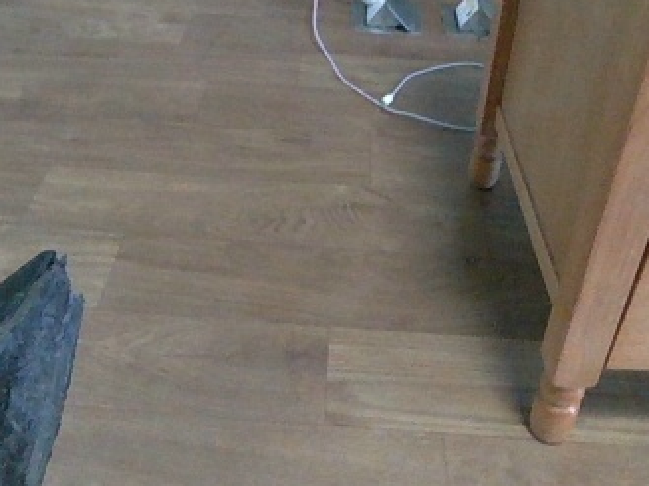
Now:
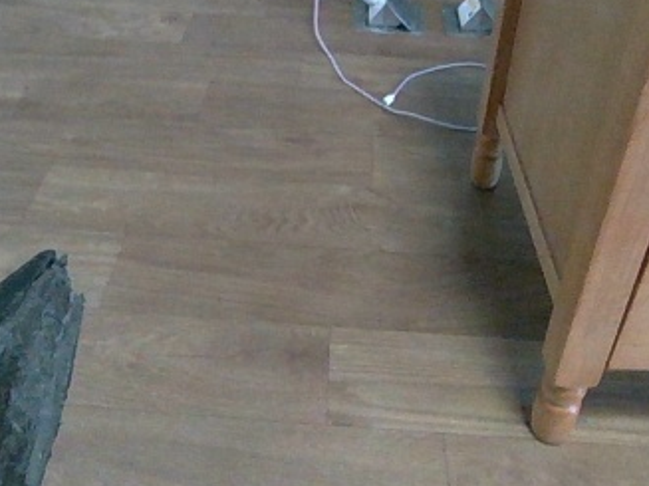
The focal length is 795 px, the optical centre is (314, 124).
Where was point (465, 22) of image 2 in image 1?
[464, 22]
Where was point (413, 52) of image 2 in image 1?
[412, 52]
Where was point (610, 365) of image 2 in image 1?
[608, 366]
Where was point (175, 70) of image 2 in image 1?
[174, 70]
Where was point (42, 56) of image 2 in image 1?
[41, 57]
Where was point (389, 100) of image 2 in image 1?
[388, 100]
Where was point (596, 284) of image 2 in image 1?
[594, 284]
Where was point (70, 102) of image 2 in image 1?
[68, 102]
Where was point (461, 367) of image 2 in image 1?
[459, 368]
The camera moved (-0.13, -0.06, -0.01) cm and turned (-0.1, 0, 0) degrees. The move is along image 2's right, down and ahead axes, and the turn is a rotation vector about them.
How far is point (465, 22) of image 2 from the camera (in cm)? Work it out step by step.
Same point in image 1: (464, 22)
Lens distortion: small
Without the rotation = (464, 22) rotated by (0.1, 0, 0) degrees = (464, 21)
Disparity in x = 464 − 465 = -1 px, too small to triangulate
Estimated depth ≈ 136.8 cm
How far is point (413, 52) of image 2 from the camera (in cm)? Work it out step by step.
Same point in image 1: (412, 52)
Lens distortion: small
Without the rotation = (412, 52) rotated by (0.1, 0, 0) degrees = (412, 51)
Disparity in x = 412 − 413 = -1 px, too small to triangulate
Estimated depth ≈ 129.0 cm
